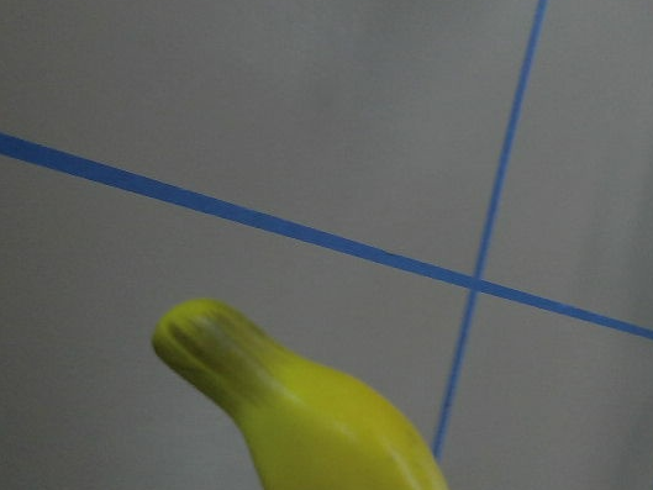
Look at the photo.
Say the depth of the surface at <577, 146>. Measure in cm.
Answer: Somewhere near 52.1 cm.
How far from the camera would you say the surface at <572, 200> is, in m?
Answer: Around 0.528 m.
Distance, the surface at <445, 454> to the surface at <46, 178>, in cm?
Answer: Somewhere around 37.2 cm.
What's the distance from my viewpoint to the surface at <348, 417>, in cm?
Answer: Around 12.2 cm.
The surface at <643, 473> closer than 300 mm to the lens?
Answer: No.
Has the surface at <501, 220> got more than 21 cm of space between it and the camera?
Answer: Yes.
